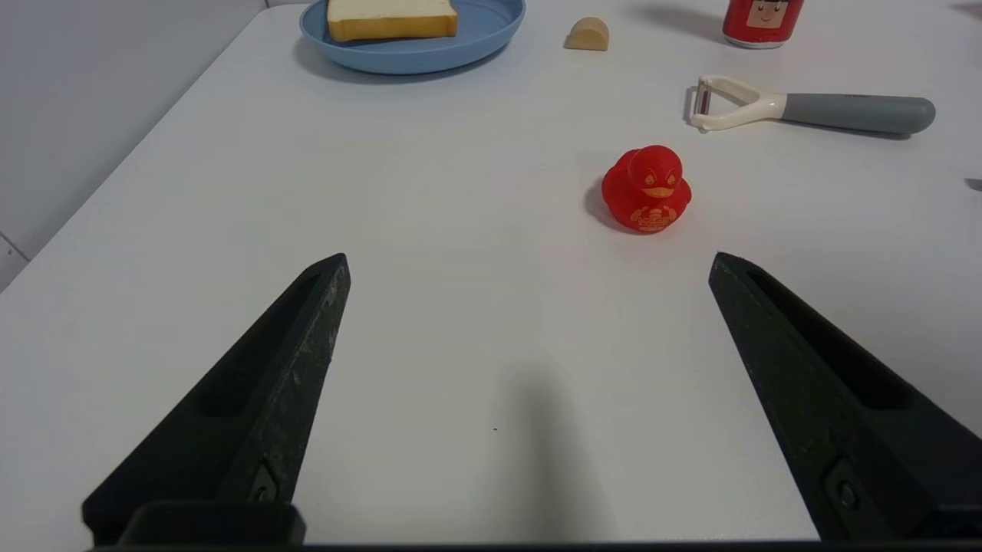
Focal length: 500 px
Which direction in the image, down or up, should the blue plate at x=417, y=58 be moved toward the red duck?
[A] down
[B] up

[A] down

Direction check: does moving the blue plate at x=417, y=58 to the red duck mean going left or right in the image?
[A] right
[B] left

[A] right

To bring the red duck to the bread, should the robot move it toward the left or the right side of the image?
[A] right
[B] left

[B] left

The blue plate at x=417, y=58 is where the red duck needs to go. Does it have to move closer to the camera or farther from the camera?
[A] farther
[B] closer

[A] farther

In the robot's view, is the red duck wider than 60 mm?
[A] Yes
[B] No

[B] No

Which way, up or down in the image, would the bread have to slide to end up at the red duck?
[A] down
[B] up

[A] down

